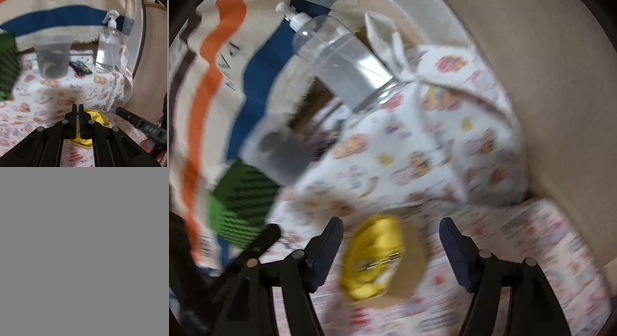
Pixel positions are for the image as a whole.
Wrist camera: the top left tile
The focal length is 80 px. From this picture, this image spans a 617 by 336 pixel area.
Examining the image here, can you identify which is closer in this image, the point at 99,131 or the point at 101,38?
the point at 99,131

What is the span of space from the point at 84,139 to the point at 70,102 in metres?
0.114

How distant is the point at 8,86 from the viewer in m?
0.111

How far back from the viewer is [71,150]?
0.513ft

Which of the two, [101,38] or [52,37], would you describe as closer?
[52,37]

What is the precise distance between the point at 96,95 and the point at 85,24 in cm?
21.2

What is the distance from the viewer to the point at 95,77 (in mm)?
211

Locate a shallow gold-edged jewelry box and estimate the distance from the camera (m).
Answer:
[103, 116], 0.215 m

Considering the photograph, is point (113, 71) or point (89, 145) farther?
point (113, 71)

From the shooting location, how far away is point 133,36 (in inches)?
8.96

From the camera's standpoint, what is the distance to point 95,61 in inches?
10.46

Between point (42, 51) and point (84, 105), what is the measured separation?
0.682 ft

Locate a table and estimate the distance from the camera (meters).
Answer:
(53, 97), 0.185 meters

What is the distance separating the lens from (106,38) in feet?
0.695

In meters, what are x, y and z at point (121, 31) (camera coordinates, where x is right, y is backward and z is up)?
(0.129, -0.194, 0.168)

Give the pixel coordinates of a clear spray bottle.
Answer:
[109,47]

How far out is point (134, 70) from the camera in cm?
28.1

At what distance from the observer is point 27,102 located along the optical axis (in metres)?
0.154

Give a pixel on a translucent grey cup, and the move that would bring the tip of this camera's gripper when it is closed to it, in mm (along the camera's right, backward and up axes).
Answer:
[52, 56], offset (-50, -18, 94)

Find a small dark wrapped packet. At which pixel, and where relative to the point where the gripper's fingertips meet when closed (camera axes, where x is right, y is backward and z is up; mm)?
[81,67], offset (5, -100, 85)

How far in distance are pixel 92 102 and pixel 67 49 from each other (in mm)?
181

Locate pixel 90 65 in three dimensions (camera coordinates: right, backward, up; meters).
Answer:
(0.024, -0.261, 0.060)
